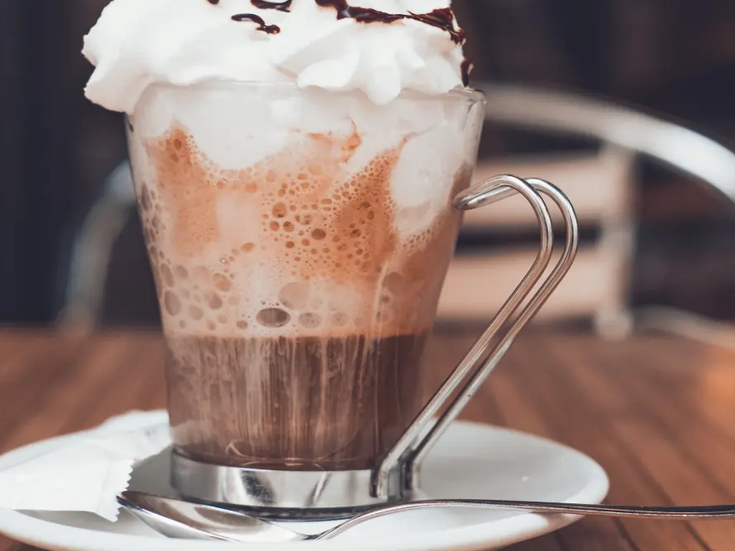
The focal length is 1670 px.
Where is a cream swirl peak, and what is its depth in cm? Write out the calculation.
Location: (278, 29)
Edge pixels: (86, 38), (456, 23)
Size in the image = sqrt((456 - 86)^2 + (38 - 23)^2) = 370 px
Actual size ≈ 8.4 cm
Distance = focal length * actual size / size in the image = 1670 * 8.4 / 370 = 37.9 cm
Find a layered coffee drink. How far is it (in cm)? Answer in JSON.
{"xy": [290, 192], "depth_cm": 37.4}
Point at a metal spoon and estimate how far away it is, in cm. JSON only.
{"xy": [270, 531], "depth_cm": 36.0}
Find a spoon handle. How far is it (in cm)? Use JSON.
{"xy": [565, 511], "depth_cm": 35.5}
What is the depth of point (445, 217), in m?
0.396
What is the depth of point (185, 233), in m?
0.384
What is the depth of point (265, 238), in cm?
37.8
